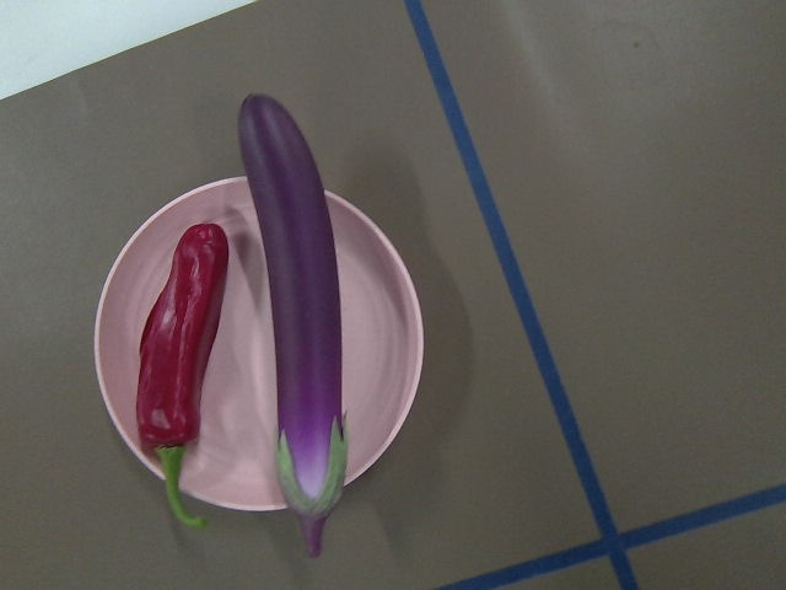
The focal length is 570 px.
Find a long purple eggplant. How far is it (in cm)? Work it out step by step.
Location: (285, 183)
Edges: (276, 102), (325, 522)
Span in pixels = √((325 − 276)² + (522 − 102)²) = 423 px
Physical span ≈ 24.0 cm
Distance from the camera = focal length × physical span / span in pixels = 570 × 24.0 / 423 = 32.3 cm
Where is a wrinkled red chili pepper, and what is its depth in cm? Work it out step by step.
Location: (178, 334)
Edges: (167, 497), (190, 227)
Span in pixels = √((190 − 167)² + (497 − 227)²) = 271 px
Physical span ≈ 15.9 cm
Distance from the camera = focal length × physical span / span in pixels = 570 × 15.9 / 271 = 33.4 cm
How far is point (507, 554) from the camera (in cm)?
34.3
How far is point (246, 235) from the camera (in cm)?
36.8
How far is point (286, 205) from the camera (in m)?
0.309
